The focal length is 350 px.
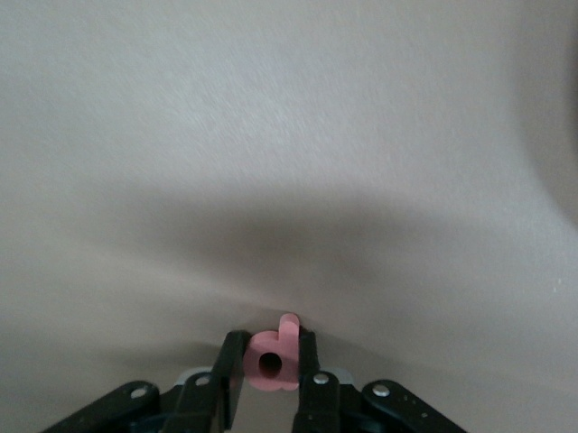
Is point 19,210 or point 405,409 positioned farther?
point 19,210

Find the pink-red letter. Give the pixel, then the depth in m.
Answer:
(275,362), 0.156 m

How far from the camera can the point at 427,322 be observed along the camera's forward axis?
159 millimetres

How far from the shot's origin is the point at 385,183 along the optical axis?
5.93 inches

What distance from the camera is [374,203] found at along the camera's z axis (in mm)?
152

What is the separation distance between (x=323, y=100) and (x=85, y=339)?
0.150 m

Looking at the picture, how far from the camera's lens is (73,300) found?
0.510ft

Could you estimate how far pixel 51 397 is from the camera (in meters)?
0.161

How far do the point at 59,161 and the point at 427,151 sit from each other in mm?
157

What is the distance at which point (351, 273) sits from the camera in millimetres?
156

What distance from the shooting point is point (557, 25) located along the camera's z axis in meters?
0.143

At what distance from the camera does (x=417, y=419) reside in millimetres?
95

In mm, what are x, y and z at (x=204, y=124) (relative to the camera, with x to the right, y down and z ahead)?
(-37, -40, 146)

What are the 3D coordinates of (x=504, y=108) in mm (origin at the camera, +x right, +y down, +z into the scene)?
(90, -47, 147)

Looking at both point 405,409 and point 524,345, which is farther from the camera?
point 524,345

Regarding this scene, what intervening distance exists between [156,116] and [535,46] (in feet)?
0.524

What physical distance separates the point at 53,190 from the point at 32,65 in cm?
5.1
